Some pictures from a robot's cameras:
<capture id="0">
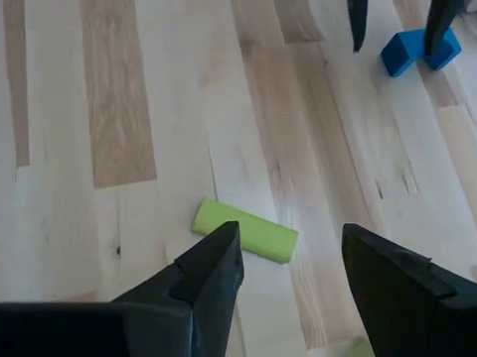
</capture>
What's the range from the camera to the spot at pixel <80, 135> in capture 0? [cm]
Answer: Approximately 26.0 cm
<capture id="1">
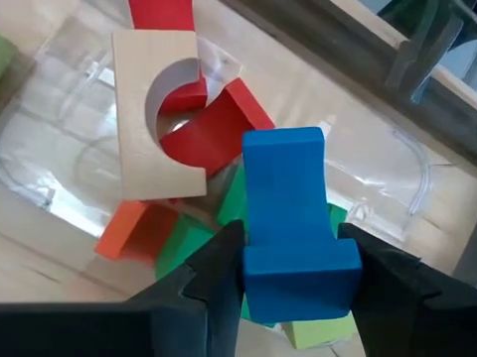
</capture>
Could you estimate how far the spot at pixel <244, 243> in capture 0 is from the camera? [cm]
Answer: Approximately 23.5 cm
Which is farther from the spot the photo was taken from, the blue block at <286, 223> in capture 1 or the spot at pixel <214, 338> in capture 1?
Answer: The blue block at <286, 223> in capture 1
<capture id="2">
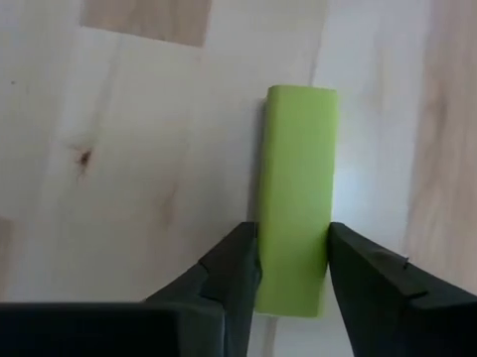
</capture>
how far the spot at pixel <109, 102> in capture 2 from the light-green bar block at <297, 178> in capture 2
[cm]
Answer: Approximately 7.4 cm
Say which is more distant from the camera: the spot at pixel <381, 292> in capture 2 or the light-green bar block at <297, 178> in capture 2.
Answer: The light-green bar block at <297, 178> in capture 2
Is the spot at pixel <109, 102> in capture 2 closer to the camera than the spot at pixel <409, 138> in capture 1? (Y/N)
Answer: Y
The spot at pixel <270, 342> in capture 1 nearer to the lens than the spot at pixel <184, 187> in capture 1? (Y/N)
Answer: N
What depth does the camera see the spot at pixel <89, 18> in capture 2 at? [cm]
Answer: Approximately 12.4 cm
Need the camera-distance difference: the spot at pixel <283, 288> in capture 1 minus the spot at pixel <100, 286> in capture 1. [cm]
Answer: Approximately -9.3 cm
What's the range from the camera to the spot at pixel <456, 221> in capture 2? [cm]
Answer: Approximately 11.8 cm
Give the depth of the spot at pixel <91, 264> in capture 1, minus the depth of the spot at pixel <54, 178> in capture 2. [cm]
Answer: 5.7 cm
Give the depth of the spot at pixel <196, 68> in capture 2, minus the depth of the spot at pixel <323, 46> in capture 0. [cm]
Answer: -18.4 cm
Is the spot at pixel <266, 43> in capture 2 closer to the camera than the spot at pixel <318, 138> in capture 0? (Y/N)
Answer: Y
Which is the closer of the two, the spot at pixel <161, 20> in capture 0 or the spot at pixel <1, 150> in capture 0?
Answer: The spot at pixel <1, 150> in capture 0
